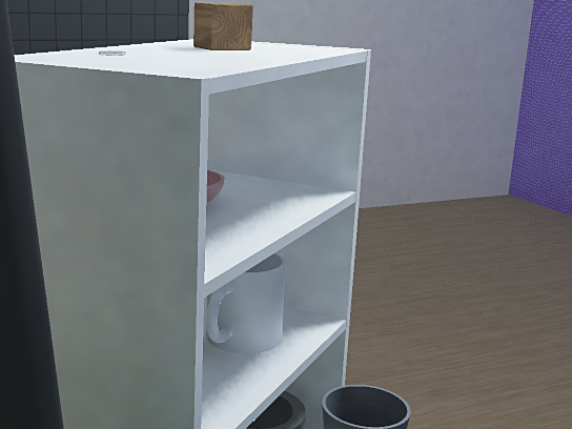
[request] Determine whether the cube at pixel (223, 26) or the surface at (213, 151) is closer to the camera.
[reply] The cube at pixel (223, 26), it seems.
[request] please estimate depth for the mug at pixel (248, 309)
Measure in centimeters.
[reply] Looks like 71.8 centimeters.
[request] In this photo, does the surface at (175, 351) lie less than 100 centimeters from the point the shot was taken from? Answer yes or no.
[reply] yes
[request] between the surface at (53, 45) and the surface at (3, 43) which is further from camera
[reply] Farther: the surface at (53, 45)
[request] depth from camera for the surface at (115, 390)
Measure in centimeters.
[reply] The depth is 56.5 centimeters.
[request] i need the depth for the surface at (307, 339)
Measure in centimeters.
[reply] 76.9 centimeters or so.
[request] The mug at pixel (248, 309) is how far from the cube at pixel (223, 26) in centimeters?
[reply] About 24.9 centimeters, straight-line.
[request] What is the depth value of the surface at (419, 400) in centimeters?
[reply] Its depth is about 241.3 centimeters.
